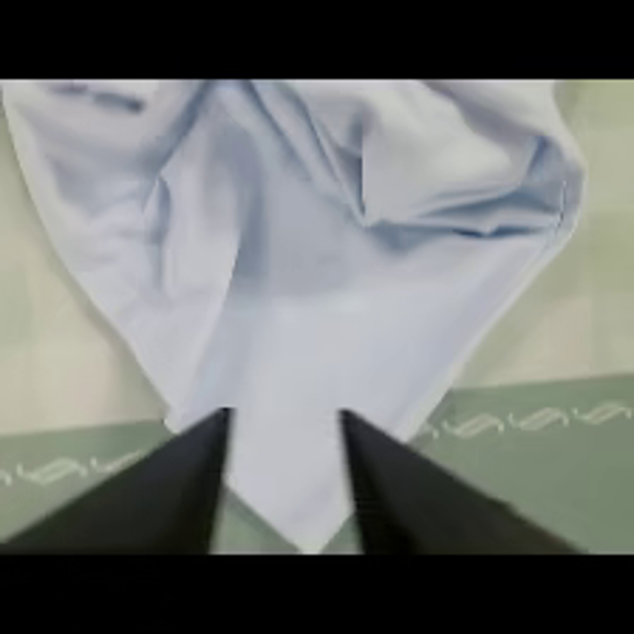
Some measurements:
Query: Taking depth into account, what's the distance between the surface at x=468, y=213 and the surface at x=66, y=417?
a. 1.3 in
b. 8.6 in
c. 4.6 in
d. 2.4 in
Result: b
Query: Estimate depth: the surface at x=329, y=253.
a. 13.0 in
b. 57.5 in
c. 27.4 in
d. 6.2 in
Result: a
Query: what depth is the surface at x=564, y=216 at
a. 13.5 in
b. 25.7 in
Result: a
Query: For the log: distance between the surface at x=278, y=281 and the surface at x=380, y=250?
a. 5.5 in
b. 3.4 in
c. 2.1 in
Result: c
